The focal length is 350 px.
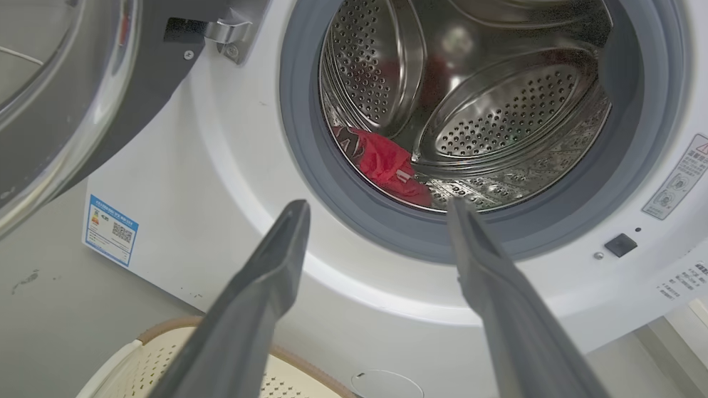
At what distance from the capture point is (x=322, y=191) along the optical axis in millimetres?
383

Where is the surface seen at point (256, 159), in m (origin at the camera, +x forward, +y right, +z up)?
(0.383, -0.102, 0.041)

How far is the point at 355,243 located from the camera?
418 millimetres

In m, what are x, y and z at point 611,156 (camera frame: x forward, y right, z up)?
(0.298, 0.234, 0.038)

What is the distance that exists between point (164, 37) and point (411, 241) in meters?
0.29

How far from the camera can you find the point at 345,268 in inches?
17.39

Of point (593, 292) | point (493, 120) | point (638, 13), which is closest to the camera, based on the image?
point (638, 13)

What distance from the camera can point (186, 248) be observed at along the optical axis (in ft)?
1.55

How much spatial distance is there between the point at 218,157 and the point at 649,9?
389 millimetres

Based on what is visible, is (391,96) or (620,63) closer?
(620,63)

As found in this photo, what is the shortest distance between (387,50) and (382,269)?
0.42 meters

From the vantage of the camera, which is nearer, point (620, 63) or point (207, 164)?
point (620, 63)

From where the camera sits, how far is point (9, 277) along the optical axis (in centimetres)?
49.2

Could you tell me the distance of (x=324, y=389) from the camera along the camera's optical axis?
0.45 m

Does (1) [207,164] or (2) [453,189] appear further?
(2) [453,189]

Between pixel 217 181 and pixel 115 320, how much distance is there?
11.59 inches

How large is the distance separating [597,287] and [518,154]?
38.8cm

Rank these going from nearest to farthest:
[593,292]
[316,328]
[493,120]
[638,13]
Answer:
[638,13], [593,292], [316,328], [493,120]

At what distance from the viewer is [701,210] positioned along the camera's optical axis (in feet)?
0.92

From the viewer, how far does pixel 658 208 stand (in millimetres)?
296

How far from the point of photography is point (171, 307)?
0.56 metres

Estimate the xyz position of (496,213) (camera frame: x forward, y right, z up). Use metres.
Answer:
(0.413, 0.172, -0.019)

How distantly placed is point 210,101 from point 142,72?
10.0 centimetres
